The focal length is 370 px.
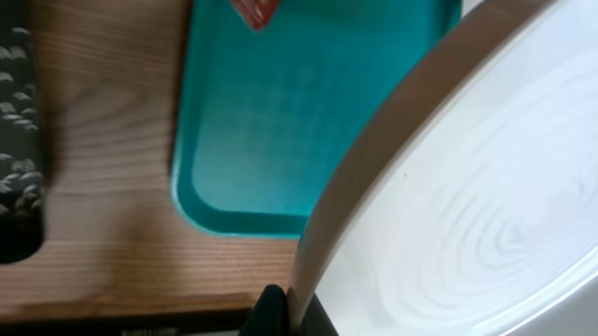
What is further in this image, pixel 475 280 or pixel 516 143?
pixel 475 280

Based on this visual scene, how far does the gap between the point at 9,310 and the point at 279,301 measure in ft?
1.001

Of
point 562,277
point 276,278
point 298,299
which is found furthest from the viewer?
point 276,278

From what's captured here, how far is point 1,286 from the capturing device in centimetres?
26.4

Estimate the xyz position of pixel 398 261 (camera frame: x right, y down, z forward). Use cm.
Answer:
(2.9, 2.8, 11.0)

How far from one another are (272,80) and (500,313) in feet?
0.617

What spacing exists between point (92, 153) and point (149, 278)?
0.402 feet

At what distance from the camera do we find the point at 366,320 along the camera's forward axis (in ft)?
0.395

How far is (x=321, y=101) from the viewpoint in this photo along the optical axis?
27.5 cm

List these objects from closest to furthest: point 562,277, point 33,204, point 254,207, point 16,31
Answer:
1. point 562,277
2. point 16,31
3. point 33,204
4. point 254,207

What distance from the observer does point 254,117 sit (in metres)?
0.263

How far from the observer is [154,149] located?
0.831 ft

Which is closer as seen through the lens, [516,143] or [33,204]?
[516,143]

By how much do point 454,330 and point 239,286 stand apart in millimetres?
231

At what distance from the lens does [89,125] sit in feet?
0.759

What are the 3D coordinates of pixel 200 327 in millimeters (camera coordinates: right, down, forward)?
(-88, 142, 323)

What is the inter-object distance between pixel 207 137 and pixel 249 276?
15.1 centimetres

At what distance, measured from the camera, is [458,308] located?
0.471ft

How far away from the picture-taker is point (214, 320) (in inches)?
13.76

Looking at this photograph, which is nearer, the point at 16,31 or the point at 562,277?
the point at 562,277

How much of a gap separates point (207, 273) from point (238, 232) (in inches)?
2.60

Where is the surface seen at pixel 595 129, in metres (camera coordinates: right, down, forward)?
(0.087, -0.011, 0.111)

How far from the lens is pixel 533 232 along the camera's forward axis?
134 mm
